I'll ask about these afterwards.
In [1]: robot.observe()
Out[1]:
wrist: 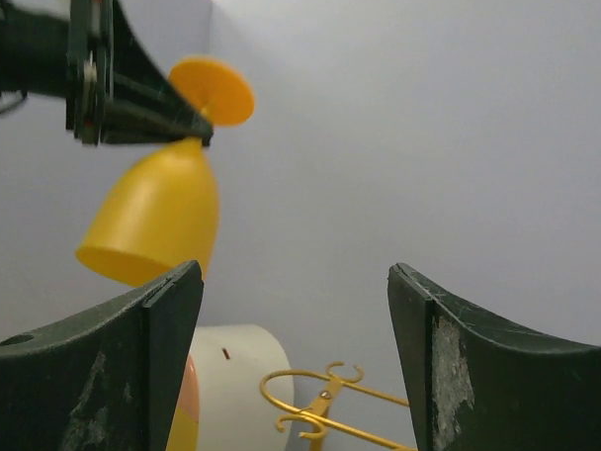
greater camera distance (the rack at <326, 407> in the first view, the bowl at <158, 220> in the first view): The rack
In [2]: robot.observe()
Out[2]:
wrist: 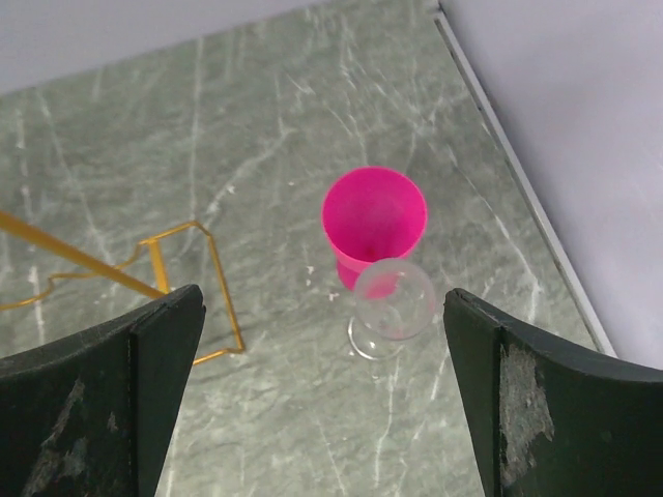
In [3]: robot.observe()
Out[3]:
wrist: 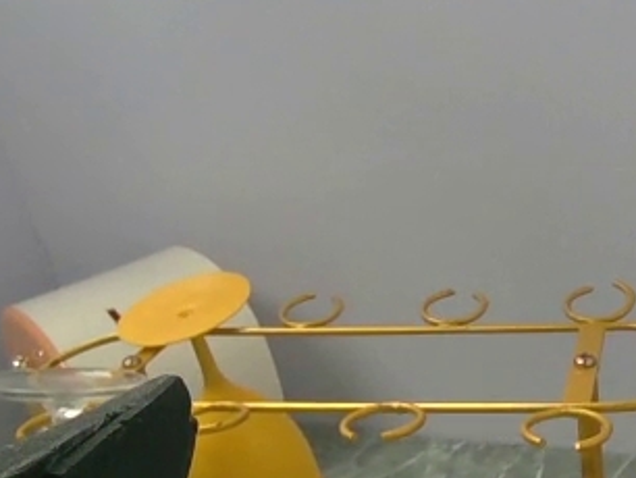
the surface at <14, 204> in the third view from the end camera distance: 53.1 cm
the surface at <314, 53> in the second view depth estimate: 57.3 cm
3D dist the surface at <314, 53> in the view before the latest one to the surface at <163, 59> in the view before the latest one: 21.8 cm
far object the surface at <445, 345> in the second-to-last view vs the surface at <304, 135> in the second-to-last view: The surface at <304, 135> in the second-to-last view
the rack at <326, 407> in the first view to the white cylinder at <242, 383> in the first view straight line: 30.4 cm
